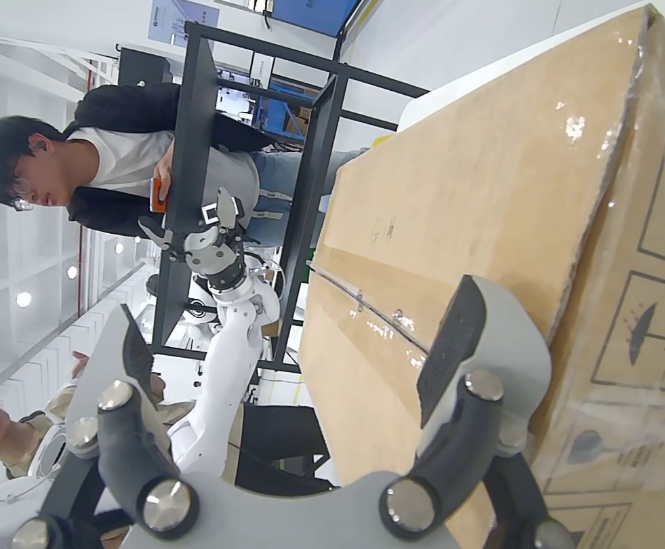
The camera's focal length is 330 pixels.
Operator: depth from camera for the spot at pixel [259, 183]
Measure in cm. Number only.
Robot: 108.1
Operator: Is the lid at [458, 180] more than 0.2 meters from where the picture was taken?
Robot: Nope
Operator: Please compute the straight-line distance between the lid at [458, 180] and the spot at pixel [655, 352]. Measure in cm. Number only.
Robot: 8.6
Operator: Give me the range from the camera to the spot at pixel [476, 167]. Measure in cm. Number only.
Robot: 13.1
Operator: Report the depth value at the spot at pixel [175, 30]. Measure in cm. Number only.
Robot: 289.0
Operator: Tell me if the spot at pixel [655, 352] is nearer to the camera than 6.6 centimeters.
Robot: Nope
